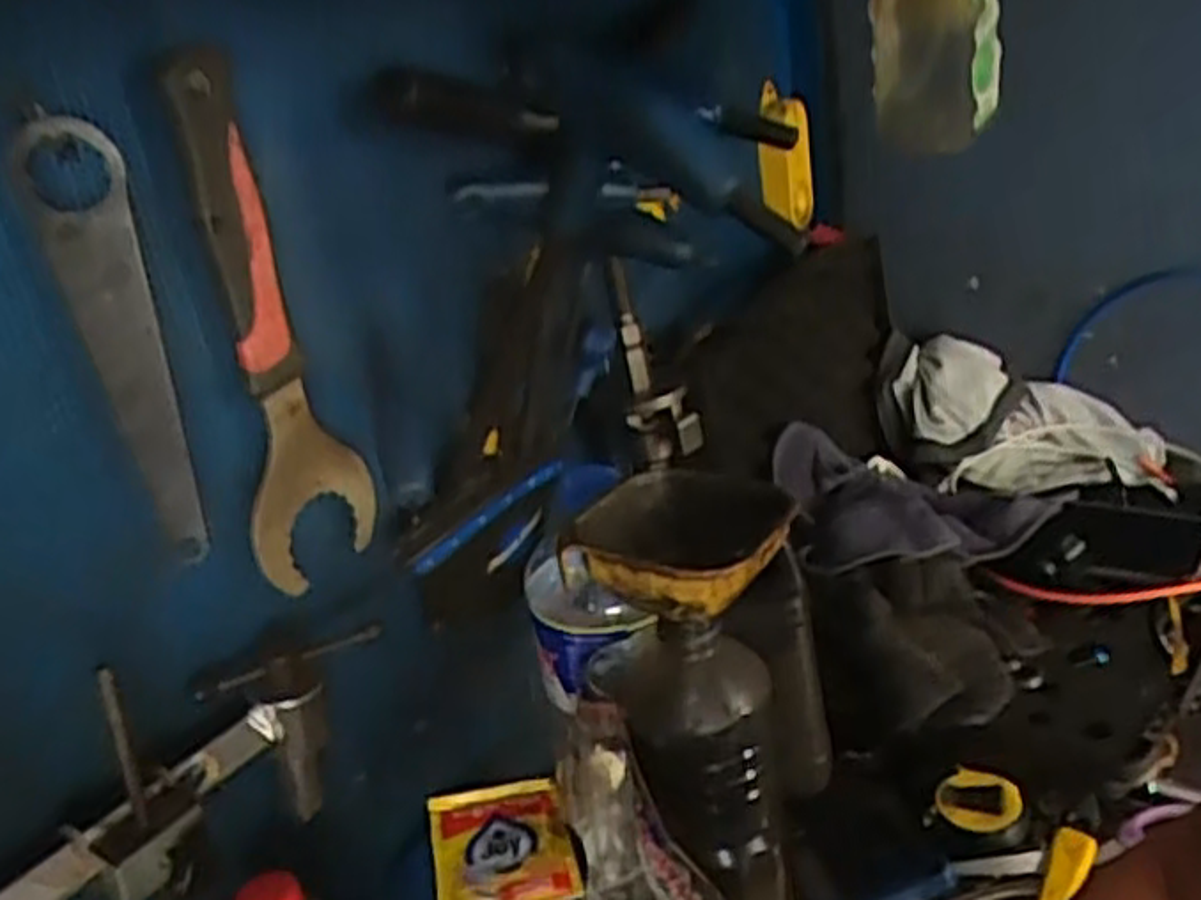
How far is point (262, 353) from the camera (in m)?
0.516
